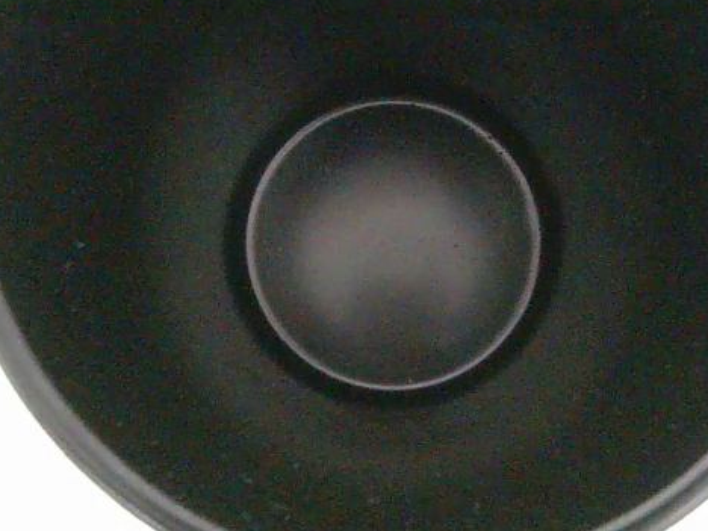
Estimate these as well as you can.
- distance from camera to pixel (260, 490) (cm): 7
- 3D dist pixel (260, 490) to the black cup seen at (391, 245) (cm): 7
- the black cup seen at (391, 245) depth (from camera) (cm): 13
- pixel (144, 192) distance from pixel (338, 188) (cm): 5
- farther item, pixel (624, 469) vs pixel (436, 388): pixel (436, 388)
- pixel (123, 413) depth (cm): 6
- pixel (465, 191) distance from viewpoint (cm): 13
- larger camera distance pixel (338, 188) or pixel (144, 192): pixel (338, 188)
